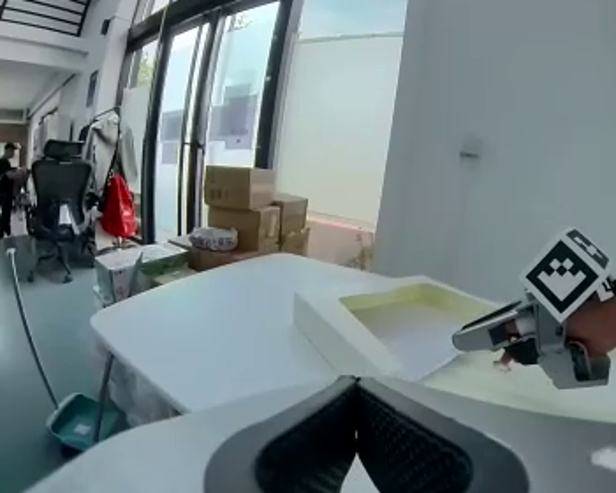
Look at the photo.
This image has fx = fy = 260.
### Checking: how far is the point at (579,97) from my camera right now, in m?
0.701 meters

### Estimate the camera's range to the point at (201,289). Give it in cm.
54.6 centimeters

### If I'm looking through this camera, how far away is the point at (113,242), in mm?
2470 millimeters

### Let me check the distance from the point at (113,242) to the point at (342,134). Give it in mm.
2441 millimeters

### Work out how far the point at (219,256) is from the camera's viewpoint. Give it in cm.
107.6 centimeters

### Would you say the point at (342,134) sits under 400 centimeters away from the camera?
yes

